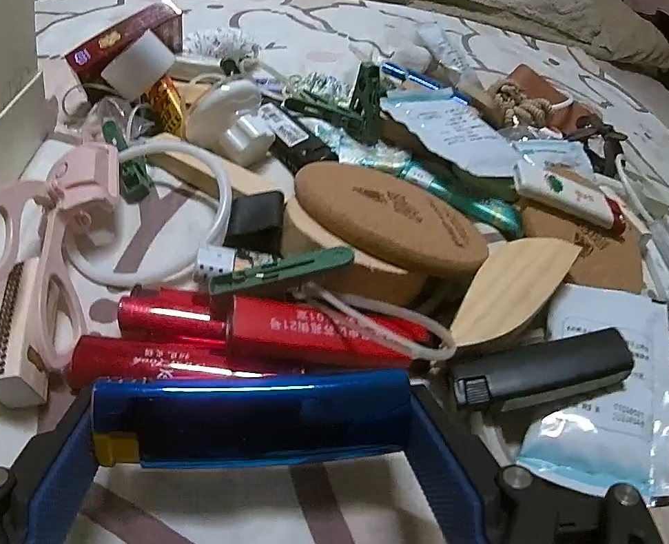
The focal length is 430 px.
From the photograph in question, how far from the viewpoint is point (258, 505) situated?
112mm

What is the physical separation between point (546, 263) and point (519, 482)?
0.396 ft

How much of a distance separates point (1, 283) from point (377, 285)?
14.2cm

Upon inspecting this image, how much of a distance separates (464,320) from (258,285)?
74 mm

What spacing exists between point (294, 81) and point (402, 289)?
0.627 feet

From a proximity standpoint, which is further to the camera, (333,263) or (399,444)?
(333,263)

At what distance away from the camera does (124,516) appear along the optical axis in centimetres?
9.8

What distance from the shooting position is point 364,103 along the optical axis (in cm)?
25.7

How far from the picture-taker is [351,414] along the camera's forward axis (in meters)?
0.104

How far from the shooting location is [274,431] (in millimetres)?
99

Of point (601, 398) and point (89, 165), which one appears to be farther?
point (89, 165)

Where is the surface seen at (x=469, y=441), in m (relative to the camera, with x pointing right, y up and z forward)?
(0.032, -0.038, 0.089)

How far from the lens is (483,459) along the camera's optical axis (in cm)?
8.2

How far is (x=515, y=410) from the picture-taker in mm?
136

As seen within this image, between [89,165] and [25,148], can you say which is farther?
[25,148]

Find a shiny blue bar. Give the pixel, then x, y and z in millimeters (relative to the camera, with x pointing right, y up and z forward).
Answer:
(255,415), at (-19, -35, 98)

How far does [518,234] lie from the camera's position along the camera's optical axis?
212mm

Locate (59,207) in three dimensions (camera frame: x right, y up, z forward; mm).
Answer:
(-111, 28, 145)
